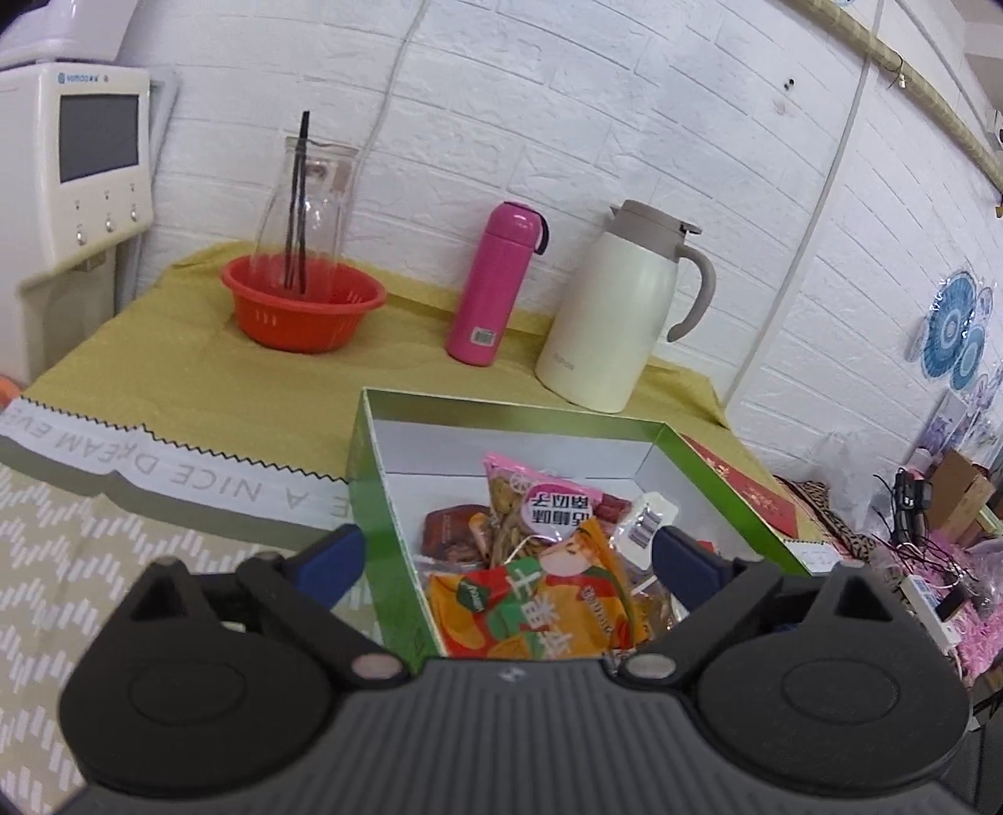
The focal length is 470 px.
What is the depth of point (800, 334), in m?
0.73
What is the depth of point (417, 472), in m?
0.34
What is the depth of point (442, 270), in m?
0.58
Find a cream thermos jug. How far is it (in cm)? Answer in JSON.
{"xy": [611, 318], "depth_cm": 53.7}
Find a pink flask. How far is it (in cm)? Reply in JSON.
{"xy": [517, 230], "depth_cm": 50.1}
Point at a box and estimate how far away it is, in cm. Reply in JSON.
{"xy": [415, 454], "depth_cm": 32.9}
